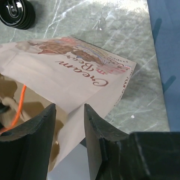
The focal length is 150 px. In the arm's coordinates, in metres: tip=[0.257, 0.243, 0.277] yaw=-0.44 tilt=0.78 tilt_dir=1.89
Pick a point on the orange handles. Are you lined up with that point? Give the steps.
Orange handles: at (20, 104)
Where the gripper would land if it went straight down: (69, 107)
Gap right in the picture ≈ -0.075 m
Gap up in the picture ≈ -0.015 m (measured parallel to the ground, though from here the point appears above the landing spot)
Picture right, in the arm's axes = (cos(yaw), sin(yaw)) = (cos(-0.44), sin(-0.44)) = (0.905, -0.426)
Picture up, in the arm's axes = (-sin(yaw), cos(yaw)) = (0.426, 0.905)
Move = gap right * picture right + gap up * picture up = -0.075 * (0.905, -0.426) + (-0.015) * (0.426, 0.905) = (-0.074, 0.018) m
Goal = tip + move = (0.257, 0.243) + (-0.074, 0.018) = (0.183, 0.261) m
Distance to move = sqrt((-0.074)^2 + 0.018^2) = 0.076 m
Lined up (within 0.02 m)? 0.076 >= 0.02, so no
